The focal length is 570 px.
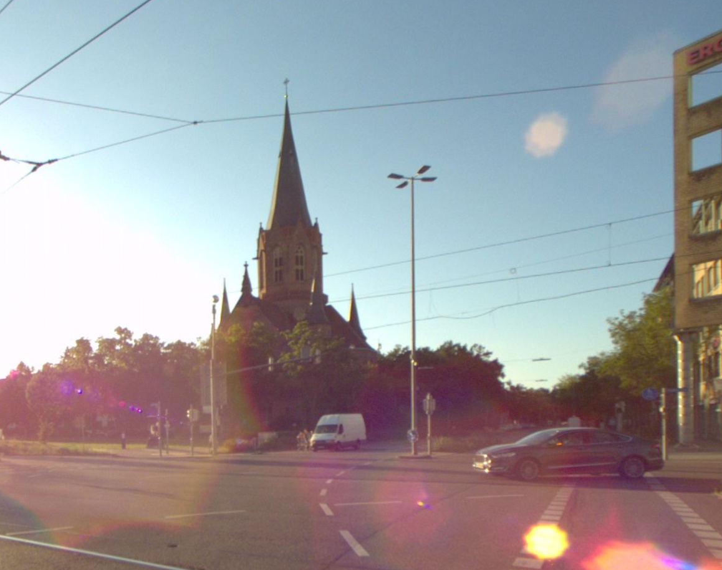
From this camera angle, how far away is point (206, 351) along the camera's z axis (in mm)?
67473

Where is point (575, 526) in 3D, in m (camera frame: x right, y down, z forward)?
(3.20, 3.75, 9.38)

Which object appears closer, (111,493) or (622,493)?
(111,493)

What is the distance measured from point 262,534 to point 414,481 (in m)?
10.0

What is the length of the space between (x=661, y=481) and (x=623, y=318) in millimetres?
33924

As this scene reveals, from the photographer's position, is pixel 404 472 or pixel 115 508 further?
pixel 404 472

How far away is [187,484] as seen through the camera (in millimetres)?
14904

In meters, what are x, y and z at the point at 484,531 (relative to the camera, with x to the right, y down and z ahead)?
(1.76, 3.60, 8.55)

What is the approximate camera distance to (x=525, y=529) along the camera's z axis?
8.86 meters

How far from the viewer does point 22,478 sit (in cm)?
1561

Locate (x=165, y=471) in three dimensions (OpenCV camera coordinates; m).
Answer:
(-7.18, 6.73, 19.40)

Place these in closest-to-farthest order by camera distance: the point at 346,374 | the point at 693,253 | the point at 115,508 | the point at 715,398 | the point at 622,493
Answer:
the point at 115,508, the point at 622,493, the point at 693,253, the point at 715,398, the point at 346,374

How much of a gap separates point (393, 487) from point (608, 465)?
19.7ft

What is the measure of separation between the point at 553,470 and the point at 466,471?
14.9ft

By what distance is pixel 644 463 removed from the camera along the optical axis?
1742cm

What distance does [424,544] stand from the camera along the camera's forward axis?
24.3 ft

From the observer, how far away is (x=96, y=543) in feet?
22.4

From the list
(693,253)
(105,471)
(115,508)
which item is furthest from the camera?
(693,253)

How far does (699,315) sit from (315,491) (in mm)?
30375

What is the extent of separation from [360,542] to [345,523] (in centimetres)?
152

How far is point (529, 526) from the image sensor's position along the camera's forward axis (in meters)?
9.13

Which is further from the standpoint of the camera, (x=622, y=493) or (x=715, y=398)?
(x=715, y=398)

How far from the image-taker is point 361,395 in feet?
241
